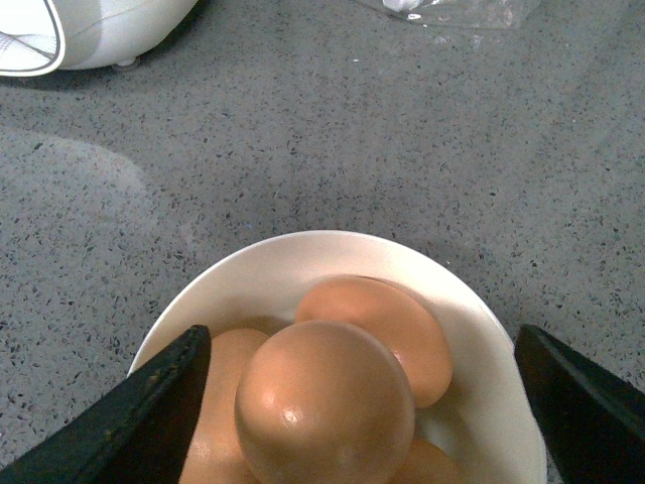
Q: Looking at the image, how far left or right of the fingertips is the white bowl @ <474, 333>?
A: Right 39 mm.
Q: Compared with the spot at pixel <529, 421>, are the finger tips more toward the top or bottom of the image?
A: Top.
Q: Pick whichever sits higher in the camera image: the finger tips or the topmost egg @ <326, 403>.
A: The finger tips.
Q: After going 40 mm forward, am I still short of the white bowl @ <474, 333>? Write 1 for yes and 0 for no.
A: 0
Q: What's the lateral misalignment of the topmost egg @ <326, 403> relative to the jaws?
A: Left 7 mm.
